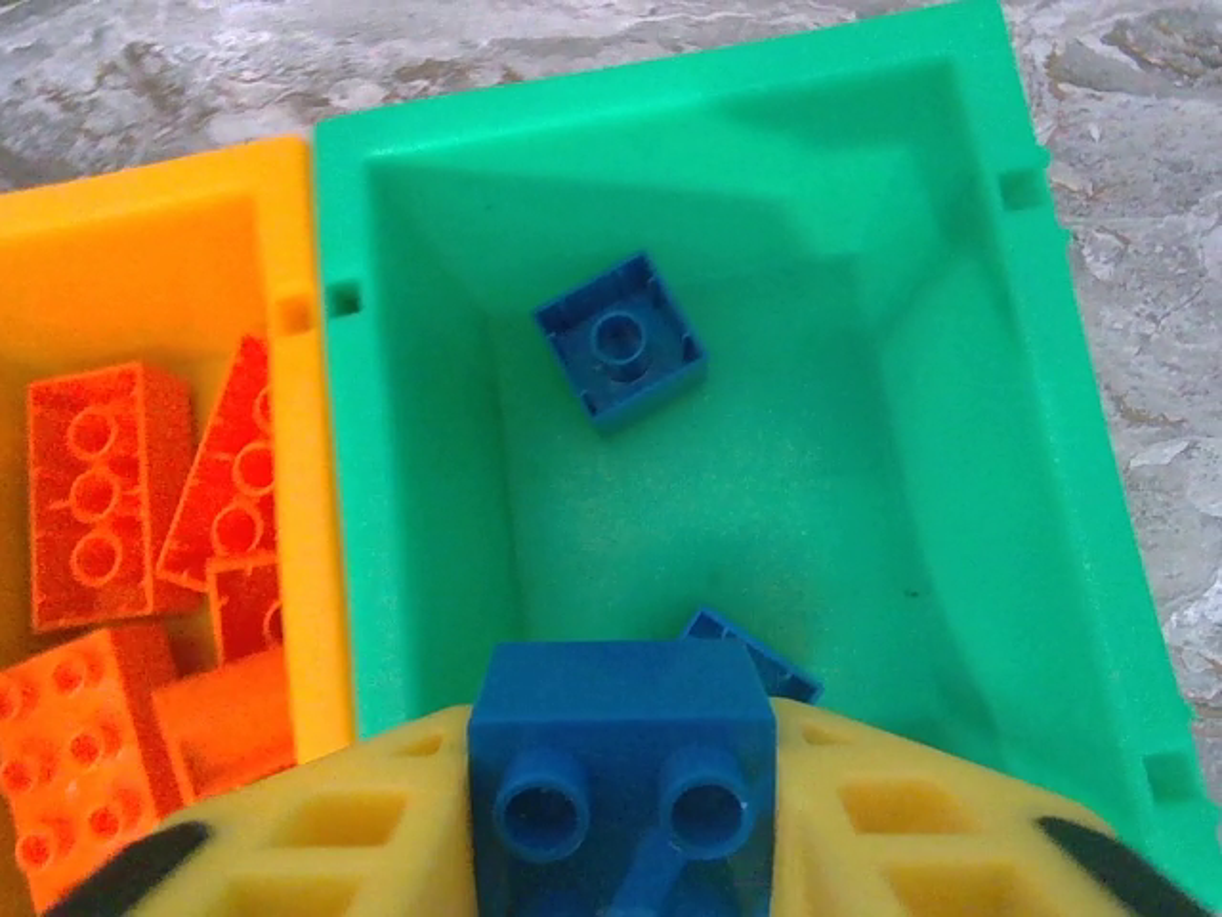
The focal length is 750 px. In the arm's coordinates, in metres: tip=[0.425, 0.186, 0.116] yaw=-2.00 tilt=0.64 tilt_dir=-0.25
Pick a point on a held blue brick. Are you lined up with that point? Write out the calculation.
Held blue brick: pixel (621, 765)
Where the gripper would land if lowered straight down: (622, 741)
Gap right in the image: about 0.003 m
Gap up in the image: about 0.001 m
Image right, in the arm's axes = (cos(yaw), sin(yaw)) = (cos(-2.00), sin(-2.00)) = (-0.416, -0.909)
Image up, in the arm's axes = (-sin(yaw), cos(yaw)) = (0.909, -0.416)
Move = gap right * image right + gap up * image up = 0.003 * (-0.416, -0.909) + 0.001 * (0.909, -0.416) = (0.000, -0.003) m
New position = tip + move = (0.425, 0.186) + (0.000, -0.003) = (0.425, 0.183) m
Distance to move = sqrt(0.000^2 + (-0.003)^2) = 0.003 m
Lined up (within 0.02 m)? 0.003 < 0.02, so yes
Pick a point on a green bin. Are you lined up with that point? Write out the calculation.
Green bin: pixel (1032, 423)
Where the gripper would land if lowered straight down: (622, 741)
Gap right in the image: about 0.063 m
Gap up in the image: about 0.043 m
Image right, in the arm's axes = (cos(yaw), sin(yaw)) = (cos(-2.00), sin(-2.00)) = (-0.416, -0.909)
Image up, in the arm's axes = (-sin(yaw), cos(yaw)) = (0.909, -0.416)
Move = gap right * image right + gap up * image up = 0.063 * (-0.416, -0.909) + 0.043 * (0.909, -0.416) = (0.013, -0.075) m
New position = tip + move = (0.425, 0.186) + (0.013, -0.075) = (0.438, 0.111) m
Distance to move = sqrt(0.013^2 + (-0.075)^2) = 0.076 m
Lined up (within 0.02 m)? 0.076 >= 0.02, so no
